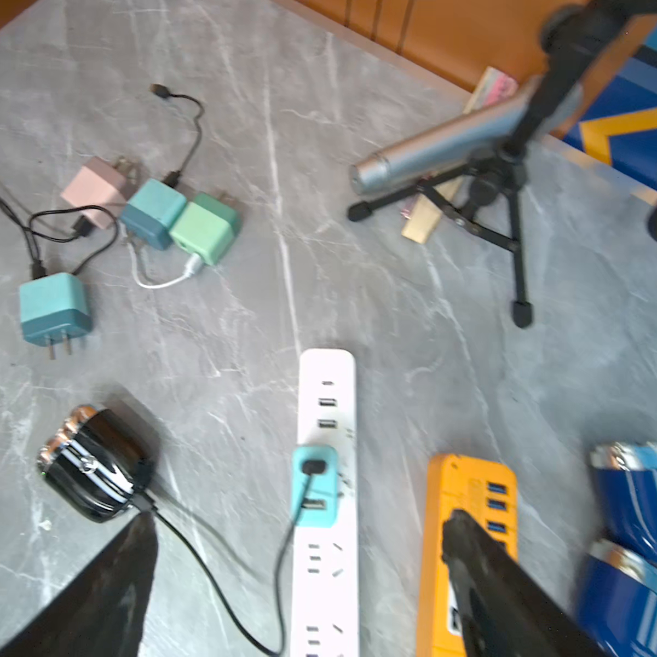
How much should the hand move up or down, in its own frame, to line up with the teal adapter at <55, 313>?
3.3 cm down.
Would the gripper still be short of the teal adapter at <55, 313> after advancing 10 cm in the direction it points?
Yep.
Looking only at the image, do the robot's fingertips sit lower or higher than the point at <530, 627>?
Higher.
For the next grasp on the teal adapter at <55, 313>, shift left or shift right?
Left.
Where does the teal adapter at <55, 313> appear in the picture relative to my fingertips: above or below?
Above.
